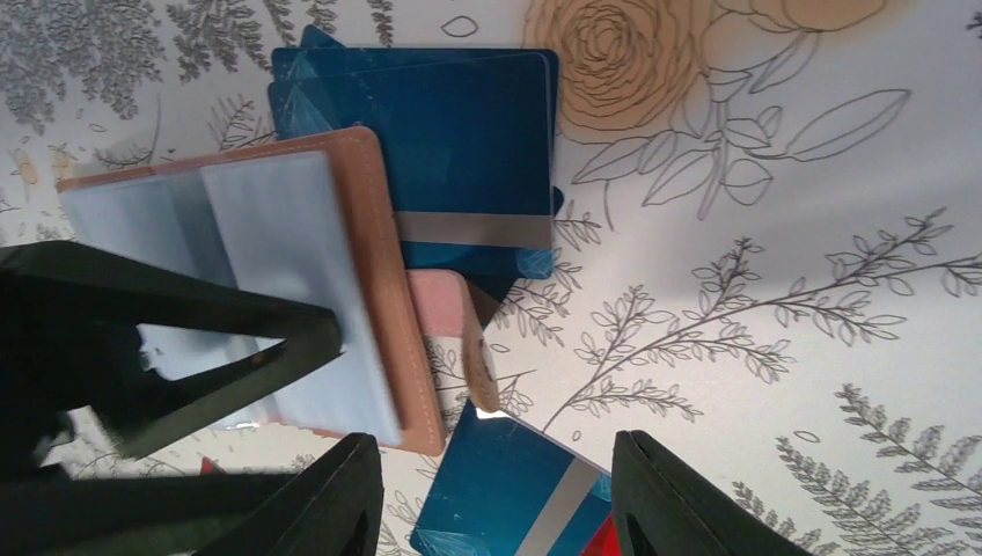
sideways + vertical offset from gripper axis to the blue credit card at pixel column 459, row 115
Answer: Shift 1.2 centimeters left and 5.6 centimeters up.
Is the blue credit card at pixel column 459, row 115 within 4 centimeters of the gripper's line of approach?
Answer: No
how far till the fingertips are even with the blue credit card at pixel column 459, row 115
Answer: 5.8 centimeters more.
